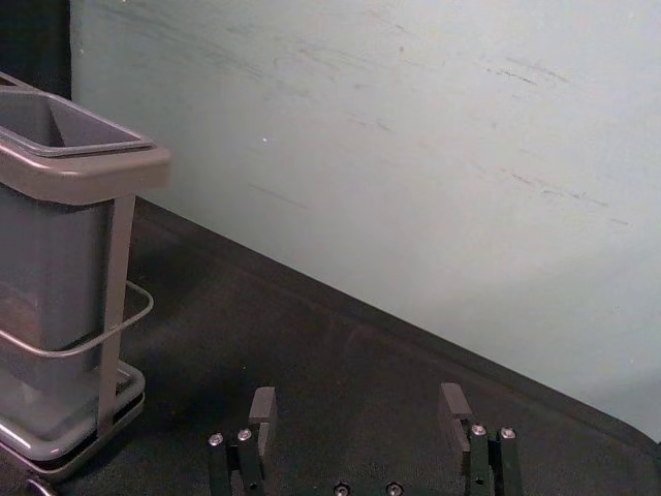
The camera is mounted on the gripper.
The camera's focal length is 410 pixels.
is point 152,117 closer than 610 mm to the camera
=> nope
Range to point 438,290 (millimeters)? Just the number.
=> 744
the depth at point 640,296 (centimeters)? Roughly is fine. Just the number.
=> 64
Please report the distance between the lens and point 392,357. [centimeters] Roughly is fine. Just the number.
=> 38
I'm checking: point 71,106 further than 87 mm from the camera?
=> yep
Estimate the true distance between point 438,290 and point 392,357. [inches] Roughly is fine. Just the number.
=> 15
